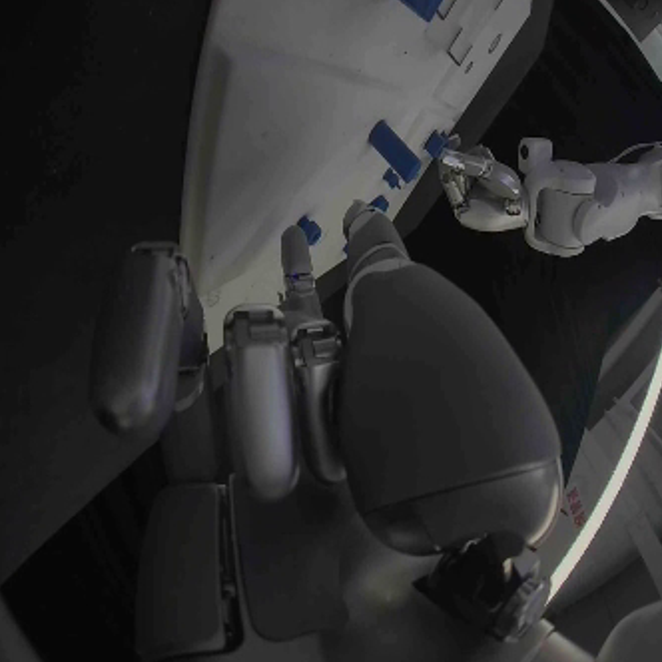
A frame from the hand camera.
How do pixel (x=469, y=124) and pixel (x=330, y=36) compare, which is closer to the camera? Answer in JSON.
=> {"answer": "pixel (x=330, y=36)"}
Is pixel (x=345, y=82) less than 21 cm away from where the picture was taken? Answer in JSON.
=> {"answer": true}
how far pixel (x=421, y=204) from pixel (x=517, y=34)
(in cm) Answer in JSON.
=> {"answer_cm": 36}
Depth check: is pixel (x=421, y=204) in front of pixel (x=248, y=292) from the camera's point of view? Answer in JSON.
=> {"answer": false}
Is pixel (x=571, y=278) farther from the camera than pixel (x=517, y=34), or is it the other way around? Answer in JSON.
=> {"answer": "pixel (x=571, y=278)"}
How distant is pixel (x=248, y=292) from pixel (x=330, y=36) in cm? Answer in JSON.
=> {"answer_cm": 16}
